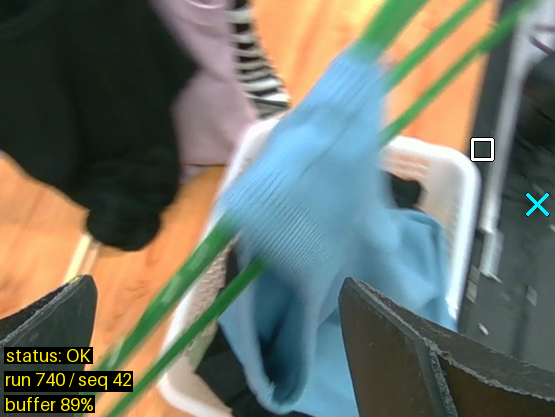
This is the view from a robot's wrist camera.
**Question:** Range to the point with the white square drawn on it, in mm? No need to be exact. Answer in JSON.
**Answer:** {"estimate_mm": 643}

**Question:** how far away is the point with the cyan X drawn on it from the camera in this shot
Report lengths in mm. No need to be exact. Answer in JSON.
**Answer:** {"estimate_mm": 597}

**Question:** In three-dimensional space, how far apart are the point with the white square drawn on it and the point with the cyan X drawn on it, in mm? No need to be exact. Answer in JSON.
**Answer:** {"estimate_mm": 97}

